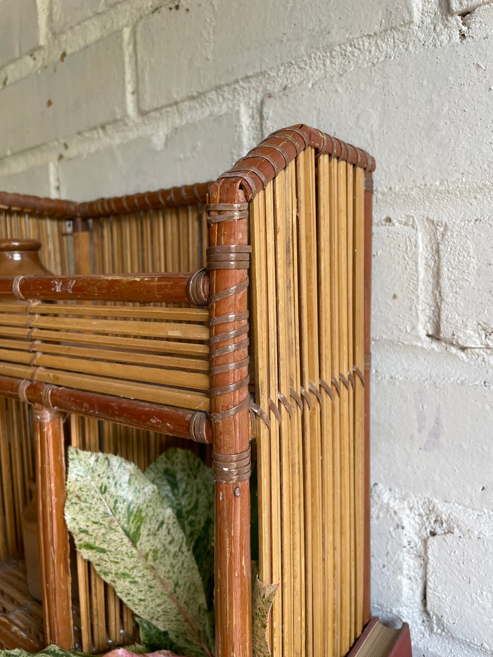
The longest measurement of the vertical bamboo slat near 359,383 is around 30 centimeters.
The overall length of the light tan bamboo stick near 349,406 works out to 29 centimeters.
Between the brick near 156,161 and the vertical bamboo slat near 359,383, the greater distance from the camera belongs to the brick.
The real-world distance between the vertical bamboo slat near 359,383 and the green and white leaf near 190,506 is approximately 14 centimeters.
